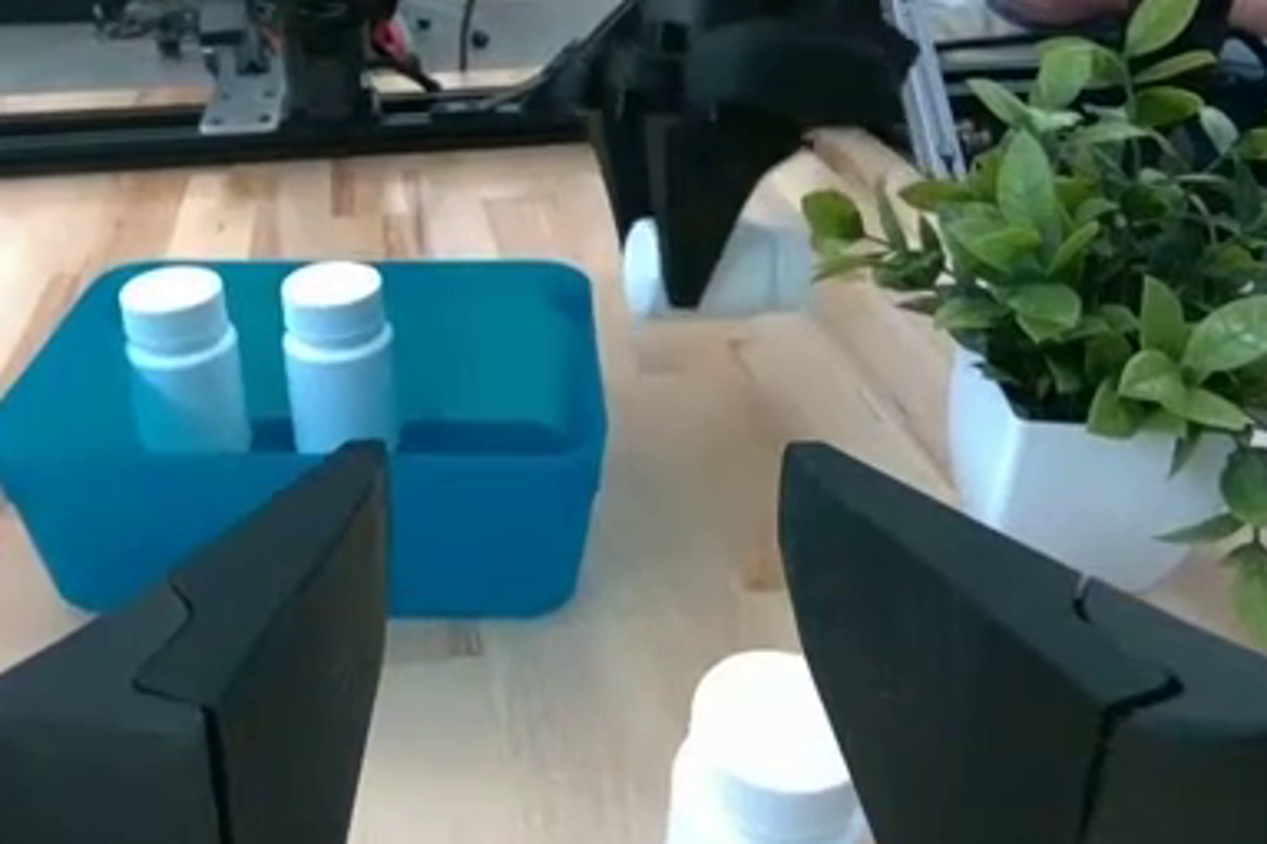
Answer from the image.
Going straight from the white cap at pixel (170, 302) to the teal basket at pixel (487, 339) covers 119 mm.
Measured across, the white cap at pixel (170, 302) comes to 33 mm.
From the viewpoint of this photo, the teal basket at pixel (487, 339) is 416 mm away.
